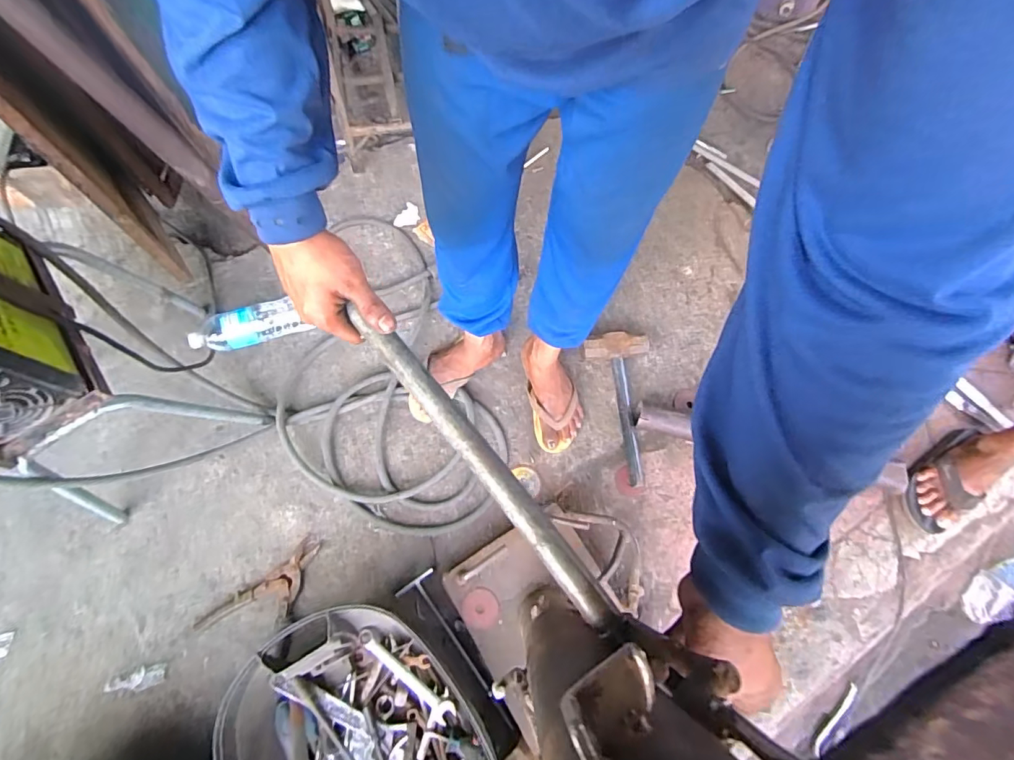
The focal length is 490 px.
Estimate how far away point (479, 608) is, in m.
0.817
